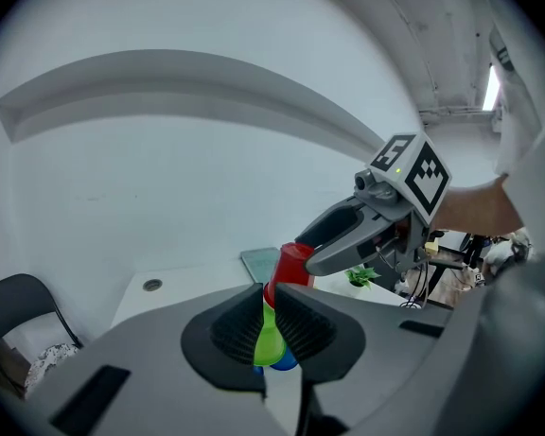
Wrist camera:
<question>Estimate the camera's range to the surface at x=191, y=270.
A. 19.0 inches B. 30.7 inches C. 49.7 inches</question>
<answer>A</answer>
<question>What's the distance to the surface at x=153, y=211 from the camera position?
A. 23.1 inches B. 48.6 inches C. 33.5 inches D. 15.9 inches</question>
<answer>D</answer>
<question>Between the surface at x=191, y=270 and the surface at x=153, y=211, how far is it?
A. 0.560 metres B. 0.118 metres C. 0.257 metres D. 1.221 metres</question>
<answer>C</answer>
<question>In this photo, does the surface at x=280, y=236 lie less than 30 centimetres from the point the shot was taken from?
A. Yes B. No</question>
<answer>B</answer>
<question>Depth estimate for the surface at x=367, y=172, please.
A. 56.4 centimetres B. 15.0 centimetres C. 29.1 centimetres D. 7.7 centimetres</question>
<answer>B</answer>
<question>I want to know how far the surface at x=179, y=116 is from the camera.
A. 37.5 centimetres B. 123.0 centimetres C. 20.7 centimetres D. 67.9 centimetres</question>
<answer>A</answer>
